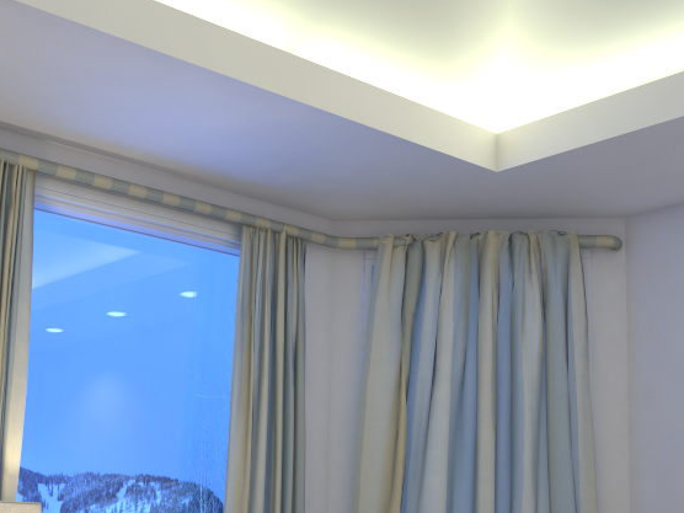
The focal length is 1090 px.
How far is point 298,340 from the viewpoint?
4.46 meters

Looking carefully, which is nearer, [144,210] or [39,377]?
[39,377]

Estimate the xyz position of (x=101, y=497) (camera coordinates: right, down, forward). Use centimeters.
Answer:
(-88, 88, 386)

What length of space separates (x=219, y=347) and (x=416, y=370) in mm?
835

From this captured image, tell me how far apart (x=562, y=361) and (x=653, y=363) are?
365 millimetres

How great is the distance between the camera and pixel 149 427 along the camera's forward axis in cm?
406

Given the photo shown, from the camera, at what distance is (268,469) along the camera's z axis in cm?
425

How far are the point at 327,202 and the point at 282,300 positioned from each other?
461 millimetres

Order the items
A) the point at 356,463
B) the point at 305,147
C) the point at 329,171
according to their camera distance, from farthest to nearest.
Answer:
the point at 356,463, the point at 329,171, the point at 305,147

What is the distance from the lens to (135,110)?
3.62m

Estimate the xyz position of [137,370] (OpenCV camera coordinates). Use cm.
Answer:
(-78, 43, 407)

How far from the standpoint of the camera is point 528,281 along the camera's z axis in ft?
15.1

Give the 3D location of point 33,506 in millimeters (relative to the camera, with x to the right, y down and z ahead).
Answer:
(-941, 760, 3210)

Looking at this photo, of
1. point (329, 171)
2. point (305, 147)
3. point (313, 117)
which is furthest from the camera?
point (329, 171)

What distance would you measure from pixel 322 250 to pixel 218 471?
3.57 feet

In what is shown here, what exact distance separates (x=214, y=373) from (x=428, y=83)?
54.2 inches

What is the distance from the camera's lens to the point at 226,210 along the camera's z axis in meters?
4.30

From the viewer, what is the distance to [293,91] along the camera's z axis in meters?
3.54

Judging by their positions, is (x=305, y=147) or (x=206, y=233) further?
(x=206, y=233)

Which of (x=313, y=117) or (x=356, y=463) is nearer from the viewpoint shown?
(x=313, y=117)

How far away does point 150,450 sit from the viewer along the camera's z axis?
4047 mm

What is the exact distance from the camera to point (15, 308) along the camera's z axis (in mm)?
3600

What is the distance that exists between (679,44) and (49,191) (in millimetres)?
2181
